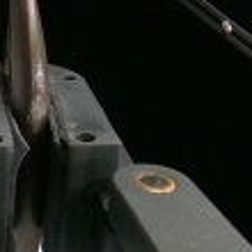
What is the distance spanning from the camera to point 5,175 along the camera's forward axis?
3.20 inches

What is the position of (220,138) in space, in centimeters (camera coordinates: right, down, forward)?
(19.9, 2.7, 120.6)

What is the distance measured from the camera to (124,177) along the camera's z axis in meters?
0.080

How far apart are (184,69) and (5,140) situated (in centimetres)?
117.7

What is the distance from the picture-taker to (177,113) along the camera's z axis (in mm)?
1242

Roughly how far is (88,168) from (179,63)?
1180 millimetres

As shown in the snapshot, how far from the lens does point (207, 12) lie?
1195mm

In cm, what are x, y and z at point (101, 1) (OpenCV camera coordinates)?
(-6.5, -32.7, 132.6)

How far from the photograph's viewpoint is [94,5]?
52.31 inches

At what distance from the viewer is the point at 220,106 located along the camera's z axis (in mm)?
1209

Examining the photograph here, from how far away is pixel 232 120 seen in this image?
3.931 feet

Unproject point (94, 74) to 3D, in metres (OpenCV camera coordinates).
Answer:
(-0.083, -0.134, 1.320)

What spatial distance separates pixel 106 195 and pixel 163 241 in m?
0.021

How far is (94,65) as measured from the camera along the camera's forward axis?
4.336ft

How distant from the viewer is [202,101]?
4.011ft

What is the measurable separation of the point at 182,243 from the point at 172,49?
3.968 feet
